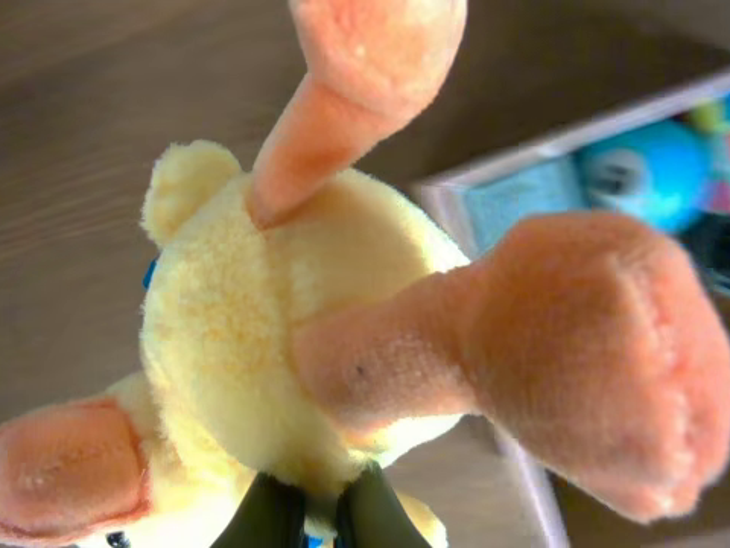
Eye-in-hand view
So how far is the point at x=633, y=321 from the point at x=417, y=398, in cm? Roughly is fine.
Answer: Straight line: 3 cm.
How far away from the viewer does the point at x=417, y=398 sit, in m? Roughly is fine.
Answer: Roughly 0.08 m.
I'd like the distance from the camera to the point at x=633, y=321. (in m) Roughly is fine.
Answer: Somewhere near 0.06 m.
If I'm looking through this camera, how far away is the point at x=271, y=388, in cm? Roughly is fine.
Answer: The depth is 8 cm.
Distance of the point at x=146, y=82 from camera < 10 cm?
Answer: No.
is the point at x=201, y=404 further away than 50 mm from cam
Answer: Yes.
